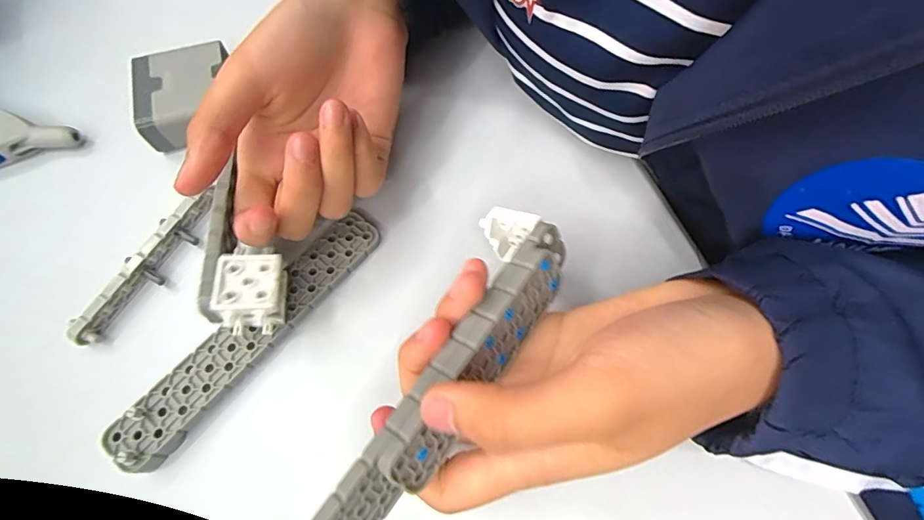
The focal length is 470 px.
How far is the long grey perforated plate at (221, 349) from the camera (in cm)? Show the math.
Opposite edges: (367, 216), (116, 467)
Real size ≈ 16.9 cm
Size in the image = sqrt((367 - 116)^2 + (467 - 216)^2) = 355 px
Distance from the camera = focal length * real size / size in the image = 470 * 16.9 / 355 = 22.4 cm
